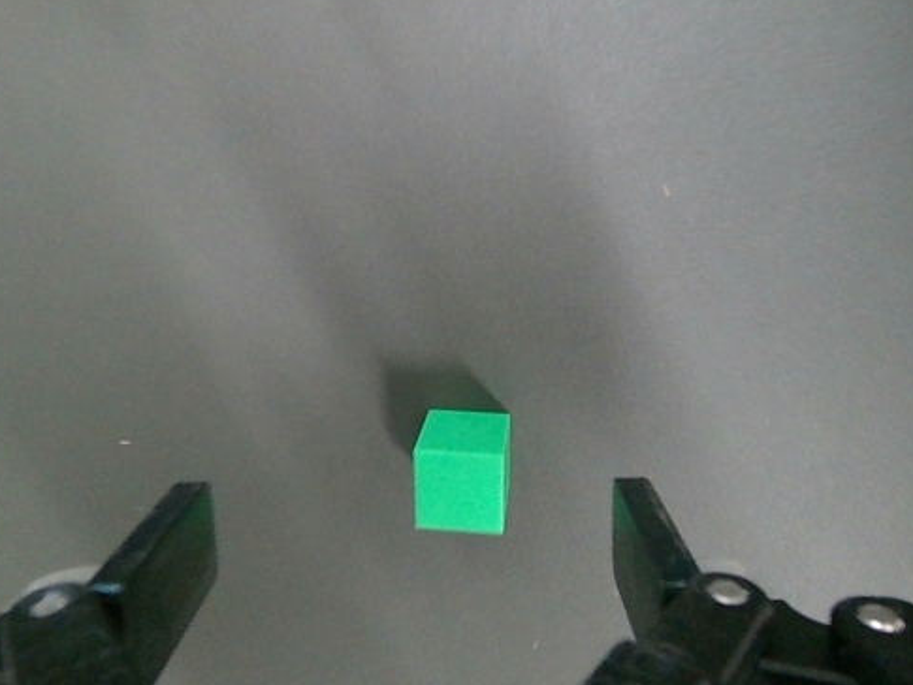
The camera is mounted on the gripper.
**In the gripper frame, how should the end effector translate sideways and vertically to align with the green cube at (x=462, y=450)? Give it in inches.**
The gripper should go 0.4 in to the right and 0.8 in down.

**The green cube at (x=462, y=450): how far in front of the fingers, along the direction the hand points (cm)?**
Close to 11.1 cm.

